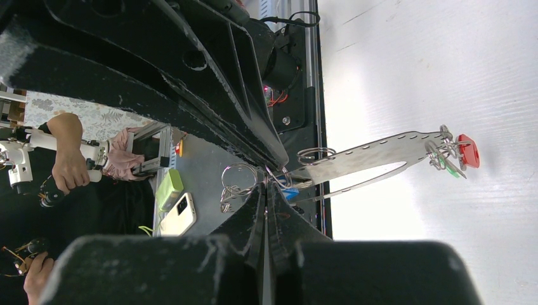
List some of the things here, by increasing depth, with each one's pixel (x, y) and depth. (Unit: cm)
1. white smartphone: [182, 216], 65.6 cm
2. green box: [168, 193], 69.4 cm
3. pink cloth: [120, 162], 91.4 cm

